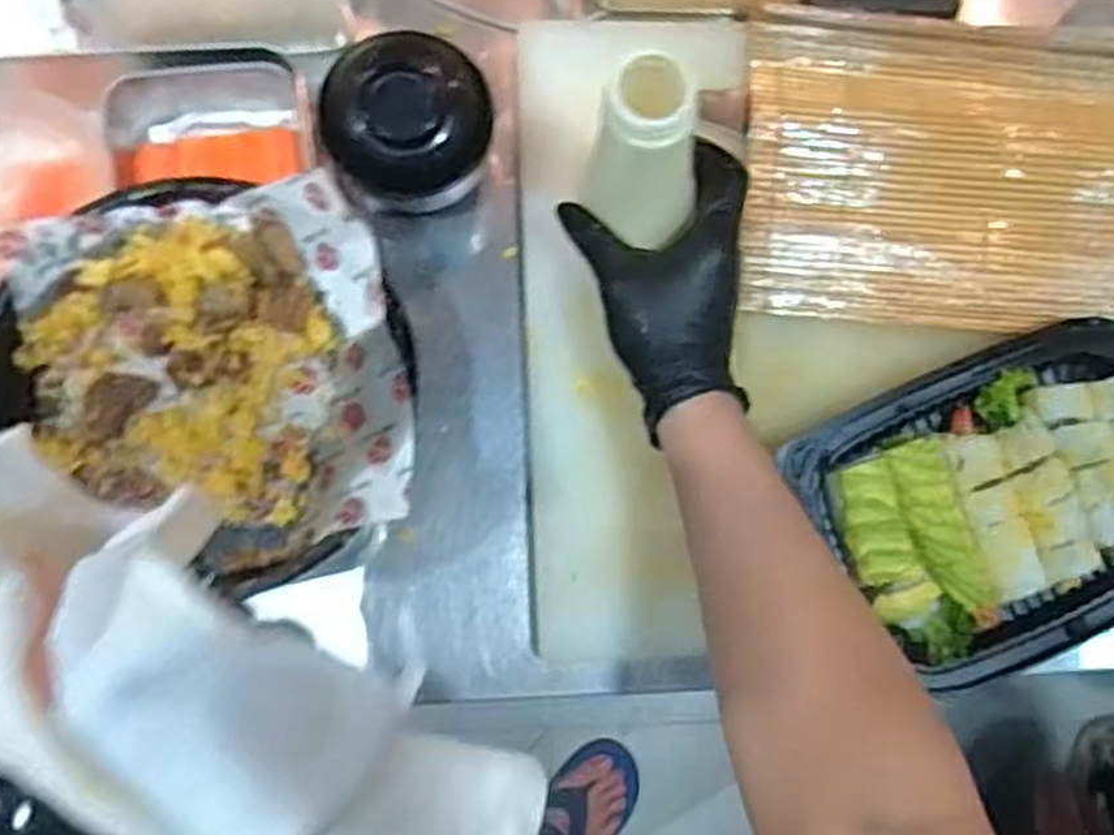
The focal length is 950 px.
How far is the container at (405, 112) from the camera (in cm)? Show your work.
Edges: (405, 31), (405, 214)
Physical span ≈ 10.8 cm
Span in the image = 214 - 31 = 183 px
Depth = focal length · physical span / span in the image = 950 · 10.8 / 183 = 56.1 cm
